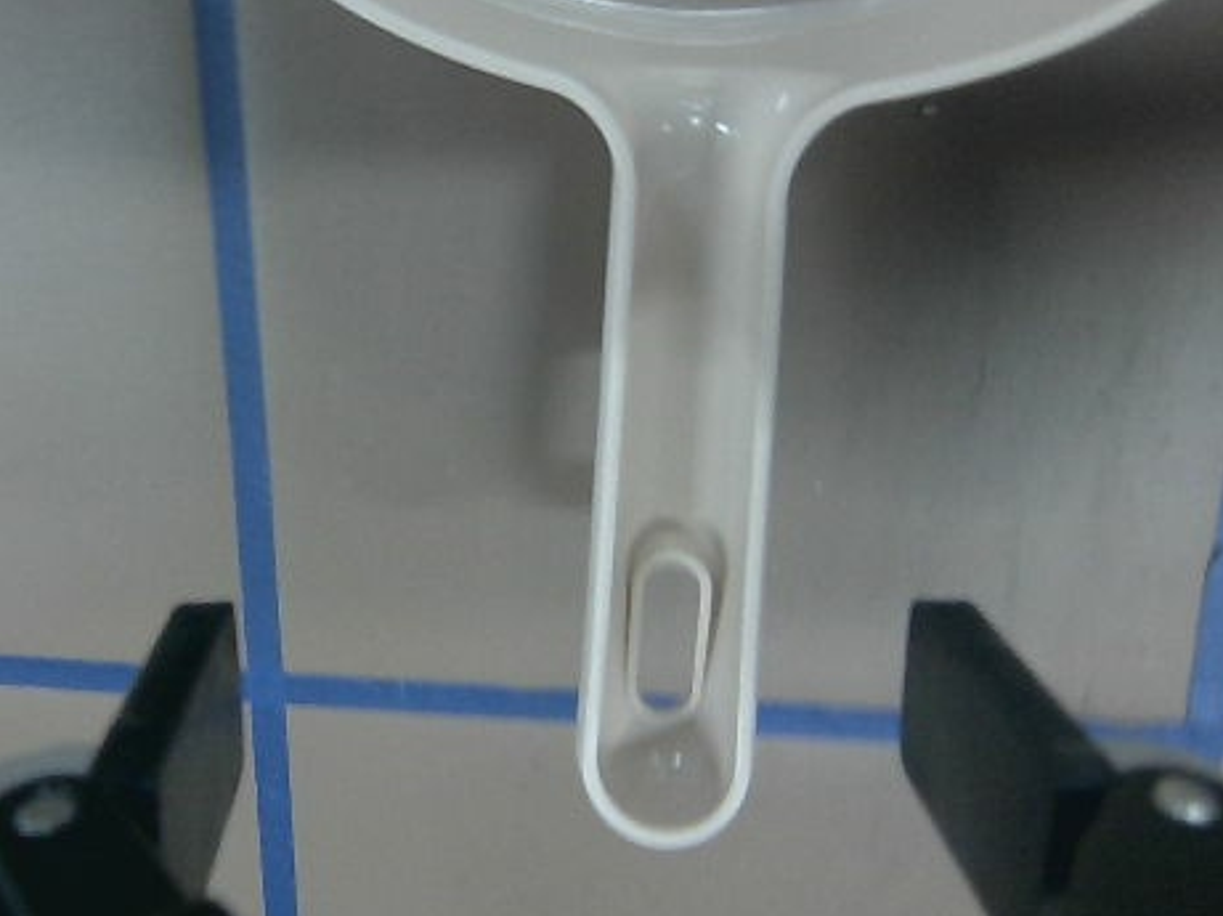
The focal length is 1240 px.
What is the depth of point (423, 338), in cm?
29.5
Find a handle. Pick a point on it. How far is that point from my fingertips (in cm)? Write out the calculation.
Where the fingertips would meet: at (575, 631), depth ≈ 15.9 cm
Handle: at (704, 147), depth ≈ 22.2 cm
Ahead = object depth − fingertip depth = 22.2 − 15.9 = 6.3 cm
Right of the fingertips ≈ 2.8 cm
Down from the fingertips ≈ -7.1 cm
Total distance = √(ahead² + right² + down²) = √(6.3² + 2.8² + (-7.1)²) = 9.9 cm
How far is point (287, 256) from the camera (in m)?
0.293
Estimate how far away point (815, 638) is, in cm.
30.5
